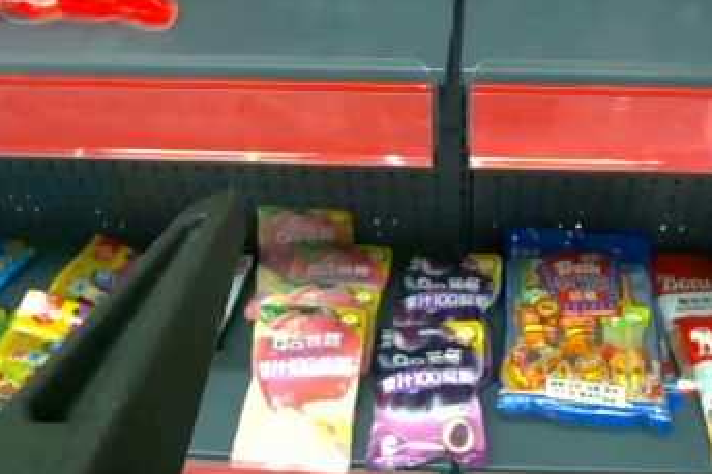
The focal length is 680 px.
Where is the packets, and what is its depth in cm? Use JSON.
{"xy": [584, 330], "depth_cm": 67.2}
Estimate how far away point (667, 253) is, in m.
0.786
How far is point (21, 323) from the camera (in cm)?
69.2
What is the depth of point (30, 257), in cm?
77.8
